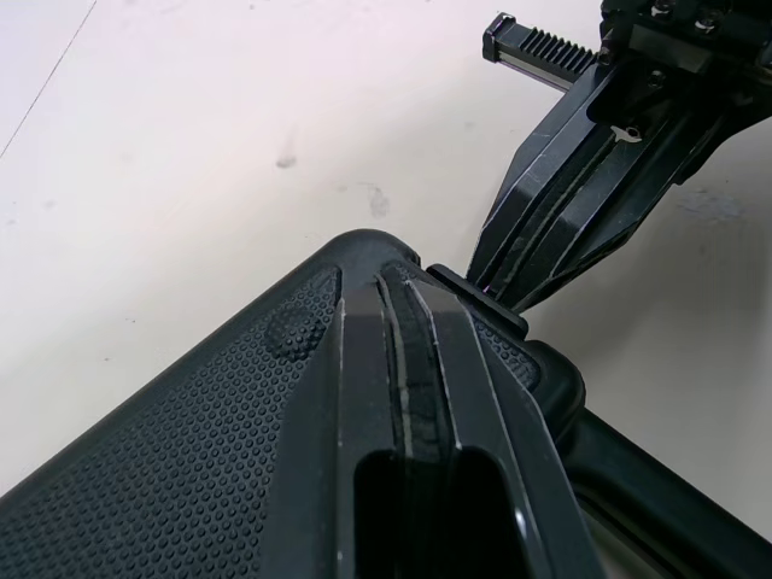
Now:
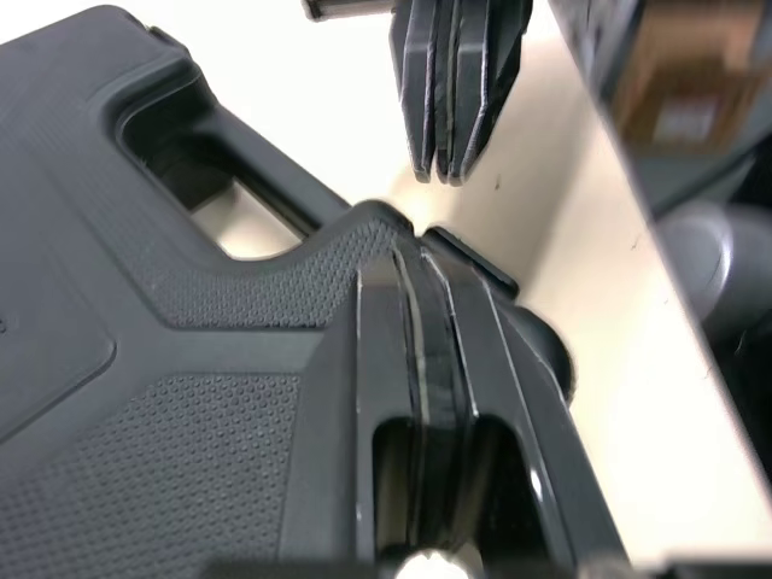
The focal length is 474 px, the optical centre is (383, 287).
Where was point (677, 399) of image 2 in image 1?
out of view
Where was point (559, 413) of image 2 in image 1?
on the gripper
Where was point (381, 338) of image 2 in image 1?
moved
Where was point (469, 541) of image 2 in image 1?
out of view
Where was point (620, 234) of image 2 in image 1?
out of view
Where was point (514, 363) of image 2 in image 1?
on the gripper
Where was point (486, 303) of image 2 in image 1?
on the gripper
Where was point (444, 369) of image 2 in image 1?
on the gripper
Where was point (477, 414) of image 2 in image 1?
on the gripper
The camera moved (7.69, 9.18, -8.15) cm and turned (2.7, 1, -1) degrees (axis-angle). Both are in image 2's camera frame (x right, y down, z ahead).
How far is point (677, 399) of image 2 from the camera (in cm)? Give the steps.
Same point in image 1: out of view, so can't triangulate
Depth by eye ~ 15.9 cm
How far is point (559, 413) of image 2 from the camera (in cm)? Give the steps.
Same point in image 1: it moves with the camera, so can't triangulate
Depth by eye ~ 6.0 cm
